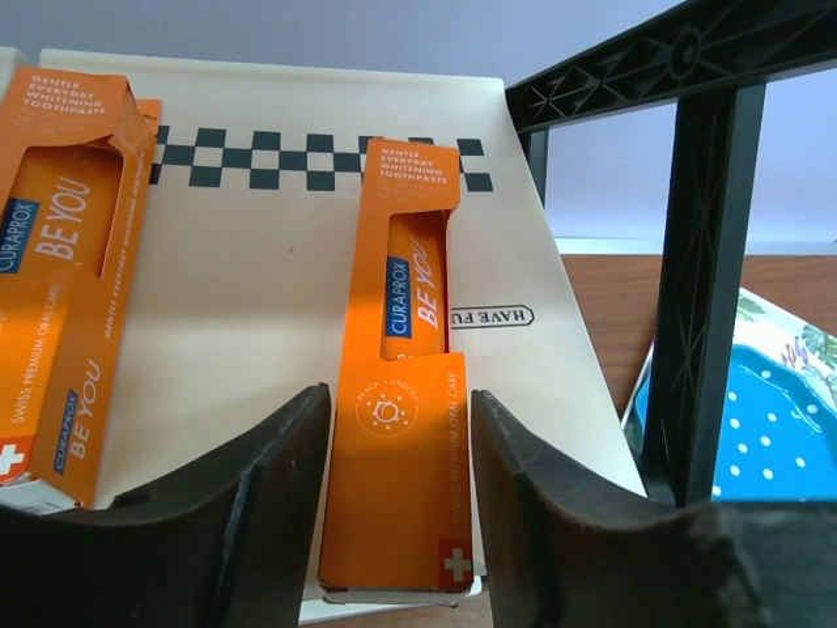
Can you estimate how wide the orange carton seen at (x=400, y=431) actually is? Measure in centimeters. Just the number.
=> 3
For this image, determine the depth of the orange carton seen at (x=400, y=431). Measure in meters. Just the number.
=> 0.13
